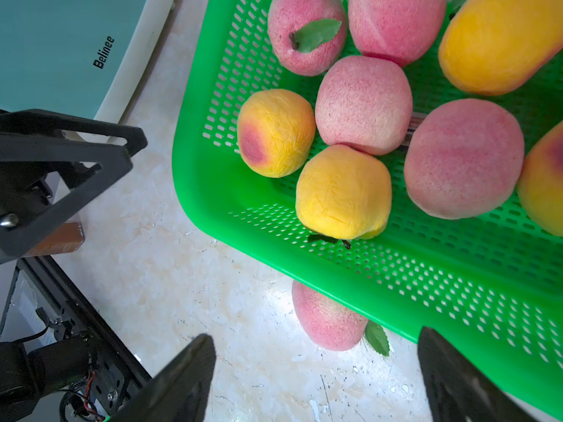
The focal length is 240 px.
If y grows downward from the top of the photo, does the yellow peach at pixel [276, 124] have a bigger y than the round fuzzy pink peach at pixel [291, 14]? Yes
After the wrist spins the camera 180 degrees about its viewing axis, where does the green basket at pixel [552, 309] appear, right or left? Left
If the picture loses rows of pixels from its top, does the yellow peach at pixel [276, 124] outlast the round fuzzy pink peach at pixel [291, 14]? Yes
